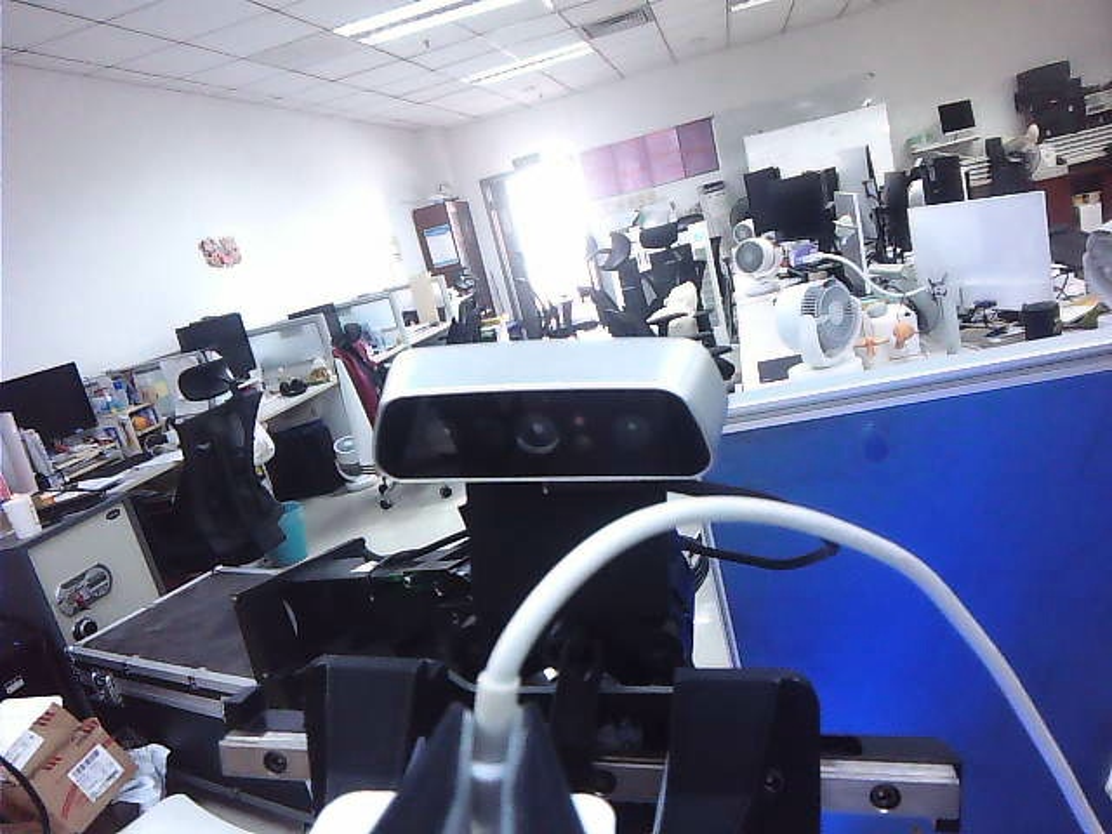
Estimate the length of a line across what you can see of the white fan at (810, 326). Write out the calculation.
Actual size ≈ 23.1 cm
Endpoints: (777, 329), (860, 324)
Apparent size = √((860 − 777)² + (329 − 324)²) = 83 px
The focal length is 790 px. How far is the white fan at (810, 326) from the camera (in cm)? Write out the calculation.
Distance from the camera = focal length × actual size / apparent size = 790 × 23.1 / 83 = 219.9 cm
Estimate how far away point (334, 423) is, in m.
4.601
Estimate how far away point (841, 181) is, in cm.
356.4
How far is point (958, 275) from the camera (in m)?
2.376
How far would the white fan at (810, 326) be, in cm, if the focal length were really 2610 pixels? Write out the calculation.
Distance from the camera = focal length × actual size / apparent size = 2610 × 23.1 / 83 = 726.4 cm
